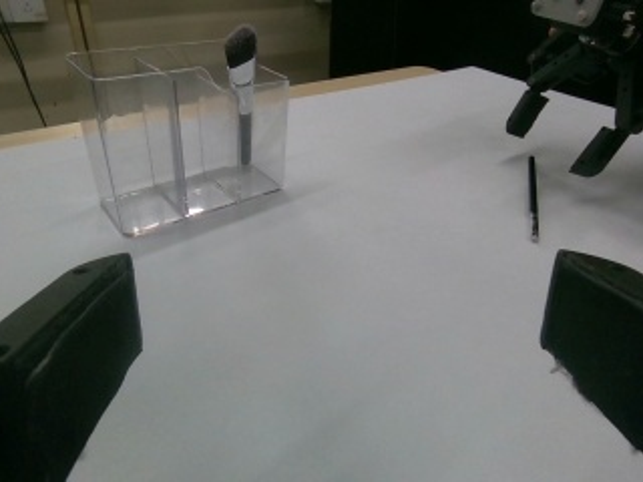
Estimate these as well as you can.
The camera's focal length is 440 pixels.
Checking the spot at <346, 35> against the spot at <533, 89>, the farther from the camera turns out to be the spot at <346, 35>.
When the spot at <95, 57> and the spot at <414, 35> are compared by camera distance, the farther is the spot at <414, 35>.
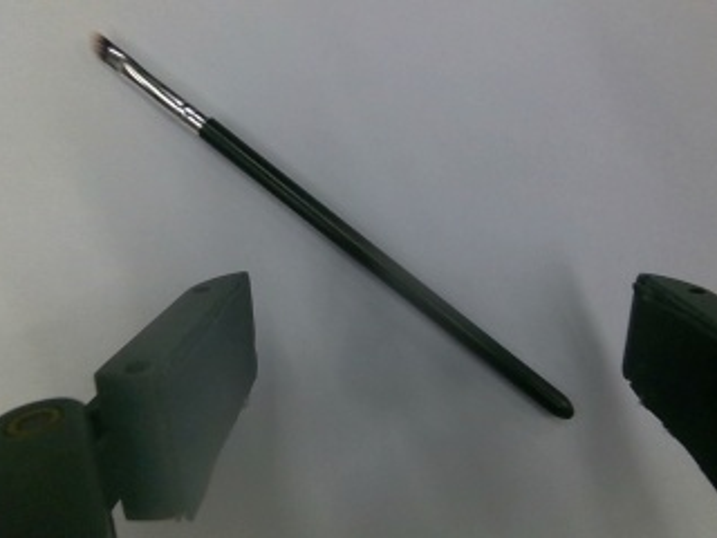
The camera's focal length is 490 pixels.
Checking the spot at <106, 427> against the spot at <377, 433>, the farther from the camera turns out to be the spot at <377, 433>.
When the spot at <648, 355> and the spot at <487, 169> are compared by camera distance, the farther is the spot at <487, 169>.
